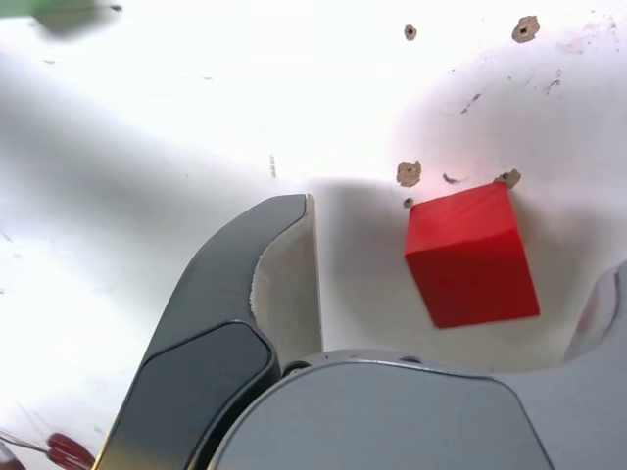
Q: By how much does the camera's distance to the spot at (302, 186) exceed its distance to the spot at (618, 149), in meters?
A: Roughly 0.046 m farther from the camera.
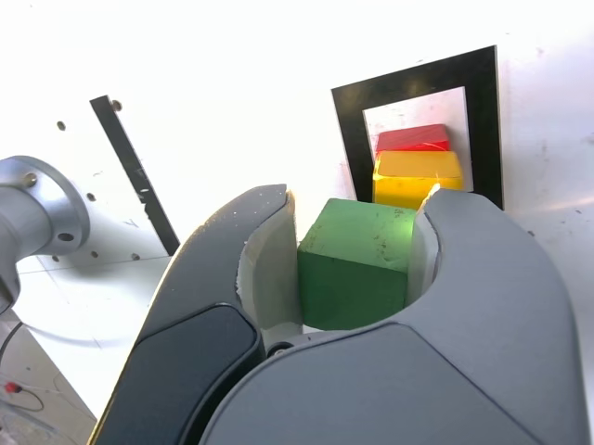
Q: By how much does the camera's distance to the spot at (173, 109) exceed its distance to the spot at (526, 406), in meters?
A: Roughly 0.224 m farther from the camera.
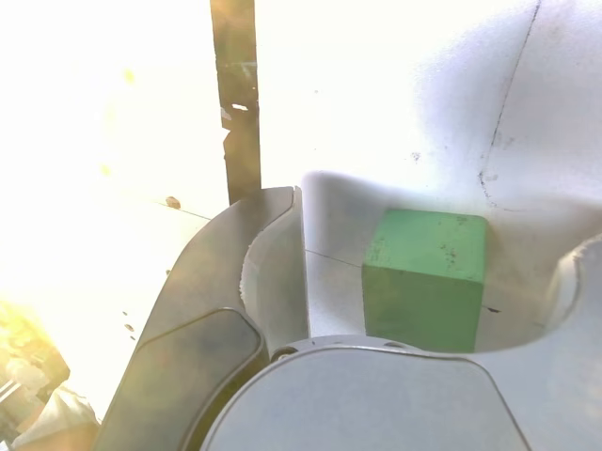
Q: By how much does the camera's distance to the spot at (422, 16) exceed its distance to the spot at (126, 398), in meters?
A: Roughly 0.054 m farther from the camera.
